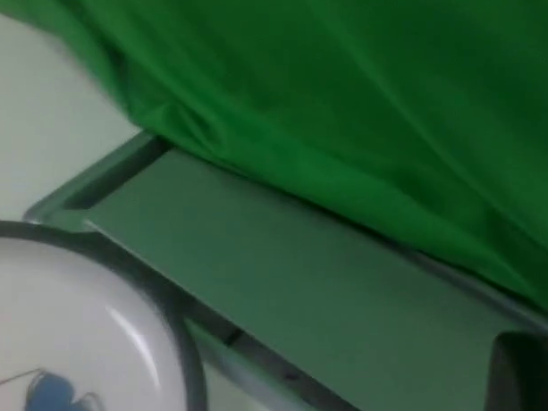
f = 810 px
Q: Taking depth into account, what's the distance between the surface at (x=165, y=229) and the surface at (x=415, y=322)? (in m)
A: 0.121
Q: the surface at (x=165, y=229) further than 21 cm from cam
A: Yes.
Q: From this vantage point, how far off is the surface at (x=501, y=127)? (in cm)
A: 33.2
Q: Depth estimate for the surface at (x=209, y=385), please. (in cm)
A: 32.7
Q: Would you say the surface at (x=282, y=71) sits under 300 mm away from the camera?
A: No.
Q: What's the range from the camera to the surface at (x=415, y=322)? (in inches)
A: 13.6
